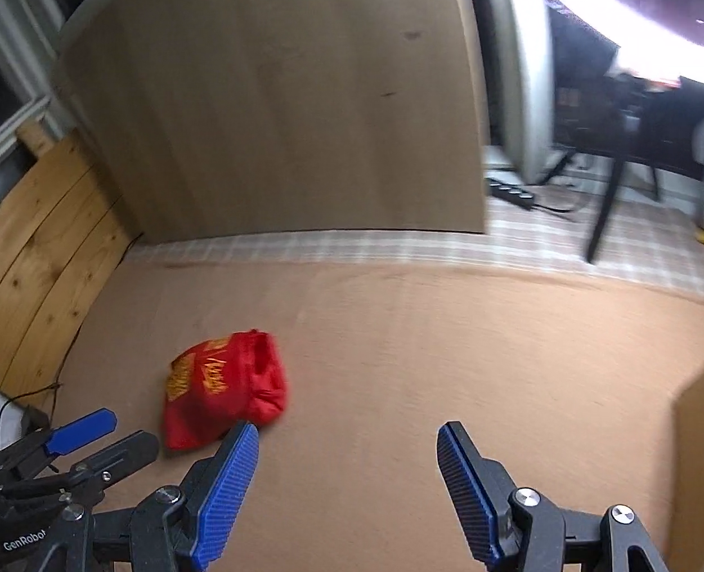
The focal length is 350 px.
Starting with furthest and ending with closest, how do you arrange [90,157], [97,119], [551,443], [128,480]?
[90,157]
[97,119]
[128,480]
[551,443]

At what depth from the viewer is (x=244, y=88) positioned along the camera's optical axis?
322 millimetres

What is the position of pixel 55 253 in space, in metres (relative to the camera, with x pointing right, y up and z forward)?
(-0.513, 0.082, 0.441)

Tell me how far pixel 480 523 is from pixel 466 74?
0.313 metres

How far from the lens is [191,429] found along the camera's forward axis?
0.843ft

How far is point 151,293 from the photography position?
46.1 centimetres

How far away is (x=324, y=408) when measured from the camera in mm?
272

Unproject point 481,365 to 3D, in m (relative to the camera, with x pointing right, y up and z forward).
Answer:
(0.104, -0.060, 0.258)

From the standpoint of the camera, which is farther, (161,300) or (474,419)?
(161,300)

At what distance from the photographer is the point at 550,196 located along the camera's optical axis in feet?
1.172

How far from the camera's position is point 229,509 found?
77mm

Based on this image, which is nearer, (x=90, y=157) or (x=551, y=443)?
(x=551, y=443)

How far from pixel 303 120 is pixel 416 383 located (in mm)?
279

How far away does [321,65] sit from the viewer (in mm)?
286

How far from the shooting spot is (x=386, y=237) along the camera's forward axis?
38.6 centimetres

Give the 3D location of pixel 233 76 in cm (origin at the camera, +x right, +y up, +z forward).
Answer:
(-12.5, 23.4, 31.5)

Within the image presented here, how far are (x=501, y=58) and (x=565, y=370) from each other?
328mm

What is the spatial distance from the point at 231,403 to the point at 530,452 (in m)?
0.233

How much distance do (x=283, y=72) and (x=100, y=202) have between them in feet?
1.535

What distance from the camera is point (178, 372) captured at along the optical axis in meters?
0.282

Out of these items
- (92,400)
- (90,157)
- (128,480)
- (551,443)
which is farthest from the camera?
(90,157)

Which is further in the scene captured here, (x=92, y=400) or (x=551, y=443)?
(x=92, y=400)

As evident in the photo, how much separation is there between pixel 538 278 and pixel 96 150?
734 millimetres
